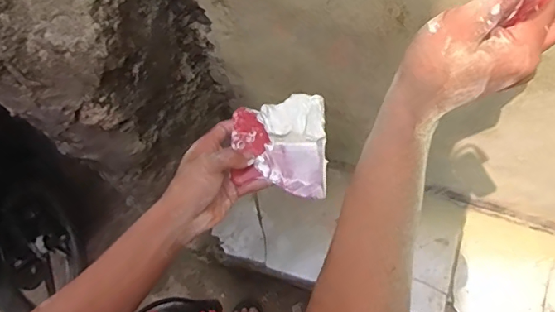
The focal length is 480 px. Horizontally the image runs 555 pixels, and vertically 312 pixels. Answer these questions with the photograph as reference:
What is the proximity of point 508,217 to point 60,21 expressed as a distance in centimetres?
113.4

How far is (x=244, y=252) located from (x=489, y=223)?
2.062 ft

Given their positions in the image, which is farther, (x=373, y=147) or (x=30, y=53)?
(x=30, y=53)

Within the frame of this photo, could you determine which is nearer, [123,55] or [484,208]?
[123,55]

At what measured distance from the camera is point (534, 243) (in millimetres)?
1219

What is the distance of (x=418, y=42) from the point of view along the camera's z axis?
0.346 metres

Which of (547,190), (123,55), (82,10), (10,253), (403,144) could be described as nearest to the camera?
(403,144)

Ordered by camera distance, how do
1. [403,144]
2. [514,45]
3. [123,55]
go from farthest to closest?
[123,55] → [403,144] → [514,45]

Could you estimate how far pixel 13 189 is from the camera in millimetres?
1481

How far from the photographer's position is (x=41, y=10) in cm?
47.8

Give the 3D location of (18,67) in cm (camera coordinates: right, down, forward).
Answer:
(-27.1, -9.3, 49.6)

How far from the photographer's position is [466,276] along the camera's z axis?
1193 mm

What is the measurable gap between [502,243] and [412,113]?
1.004 meters

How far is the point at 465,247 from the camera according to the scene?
1203 mm

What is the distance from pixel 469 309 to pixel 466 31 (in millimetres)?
1024

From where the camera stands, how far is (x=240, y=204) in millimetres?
1230

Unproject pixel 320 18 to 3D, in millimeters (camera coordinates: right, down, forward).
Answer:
(57, -183, 631)

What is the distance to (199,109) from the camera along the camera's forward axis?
93.5 cm

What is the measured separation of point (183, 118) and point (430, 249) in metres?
0.728

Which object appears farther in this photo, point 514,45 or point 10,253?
point 10,253

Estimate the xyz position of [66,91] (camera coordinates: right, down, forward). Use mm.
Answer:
(-237, -73, 535)

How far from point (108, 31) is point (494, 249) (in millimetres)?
1074

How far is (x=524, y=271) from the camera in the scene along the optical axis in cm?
120.9
